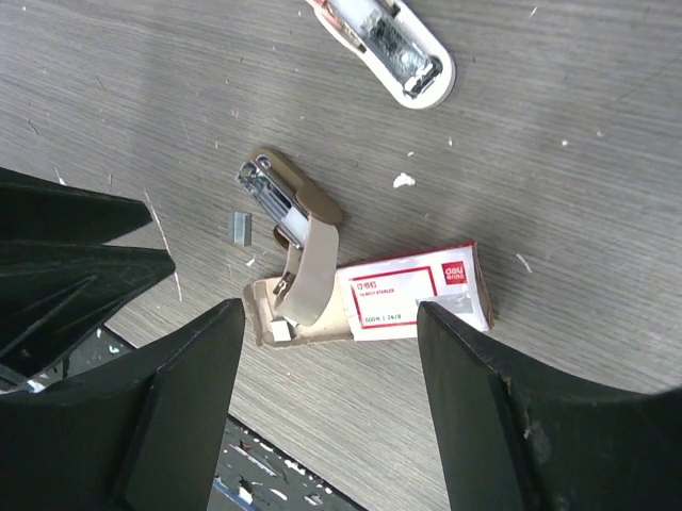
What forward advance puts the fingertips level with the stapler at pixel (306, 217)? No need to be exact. Approximately 6 centimeters
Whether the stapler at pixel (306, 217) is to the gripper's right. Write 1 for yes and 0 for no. 0
